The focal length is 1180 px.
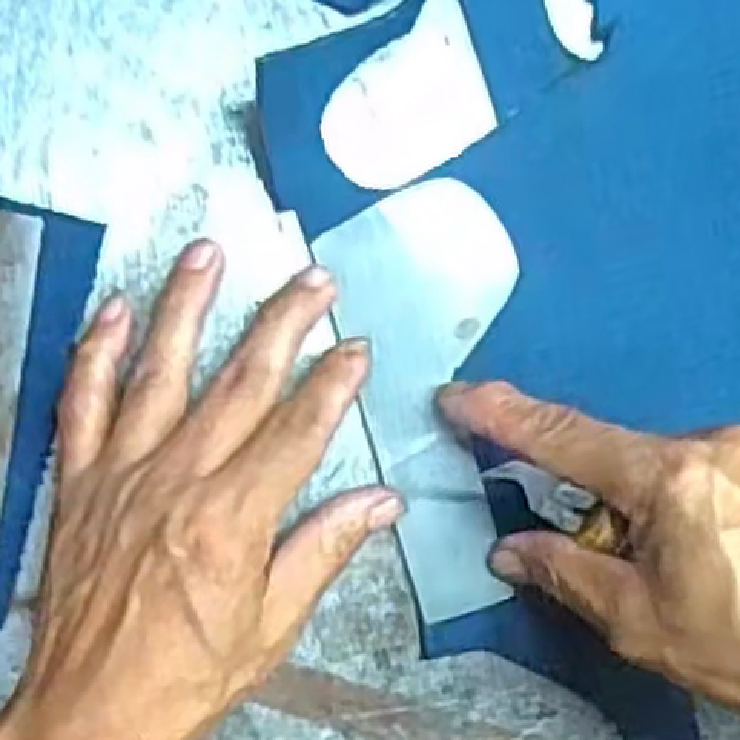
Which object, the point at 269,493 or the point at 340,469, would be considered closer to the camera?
the point at 269,493

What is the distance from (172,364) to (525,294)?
120 millimetres

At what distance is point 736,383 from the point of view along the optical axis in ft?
1.350

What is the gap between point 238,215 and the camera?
1.293 ft

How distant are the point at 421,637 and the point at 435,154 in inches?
6.41

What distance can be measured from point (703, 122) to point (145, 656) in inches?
9.92

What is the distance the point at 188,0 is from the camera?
15.39 inches

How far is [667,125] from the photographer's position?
405 mm

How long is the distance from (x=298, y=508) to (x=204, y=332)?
0.066m

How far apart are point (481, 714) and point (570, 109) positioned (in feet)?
0.679

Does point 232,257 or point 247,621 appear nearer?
point 247,621

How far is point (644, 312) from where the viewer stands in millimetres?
409

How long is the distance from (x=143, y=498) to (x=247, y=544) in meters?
0.034

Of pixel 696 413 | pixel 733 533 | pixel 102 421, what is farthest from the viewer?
pixel 696 413

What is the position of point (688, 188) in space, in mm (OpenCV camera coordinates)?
(107, -60, 405)

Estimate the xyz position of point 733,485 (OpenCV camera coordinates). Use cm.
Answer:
(10.2, 3.3, 33.0)

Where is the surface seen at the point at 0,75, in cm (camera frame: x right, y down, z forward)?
(-11.6, -9.1, 38.3)

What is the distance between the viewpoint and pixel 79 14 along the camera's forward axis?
38.6 centimetres

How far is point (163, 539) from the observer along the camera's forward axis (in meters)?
0.339

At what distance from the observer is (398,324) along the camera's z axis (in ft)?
1.294

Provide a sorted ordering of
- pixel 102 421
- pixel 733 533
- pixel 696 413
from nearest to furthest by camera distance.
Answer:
pixel 733 533
pixel 102 421
pixel 696 413

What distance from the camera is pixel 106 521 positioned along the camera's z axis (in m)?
0.352

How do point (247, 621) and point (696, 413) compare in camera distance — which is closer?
point (247, 621)
